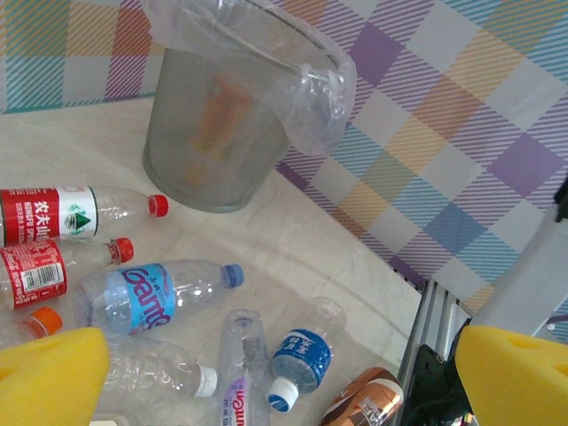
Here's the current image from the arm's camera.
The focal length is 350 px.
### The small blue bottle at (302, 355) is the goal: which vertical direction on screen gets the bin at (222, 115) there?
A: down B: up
A

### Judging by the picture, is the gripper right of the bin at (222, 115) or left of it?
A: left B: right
B

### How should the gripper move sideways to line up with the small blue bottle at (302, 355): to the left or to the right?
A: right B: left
A

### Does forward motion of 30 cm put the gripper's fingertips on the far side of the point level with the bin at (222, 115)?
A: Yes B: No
B

